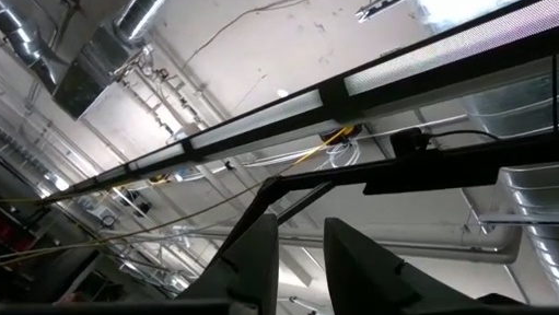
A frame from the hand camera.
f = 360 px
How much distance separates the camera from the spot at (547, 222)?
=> 1.174 metres
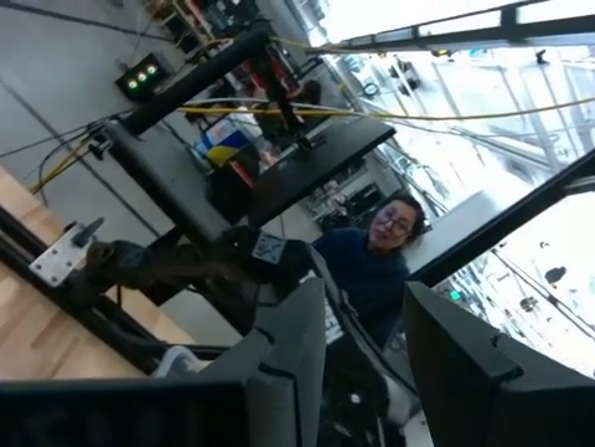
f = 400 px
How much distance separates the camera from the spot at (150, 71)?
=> 3.905 metres
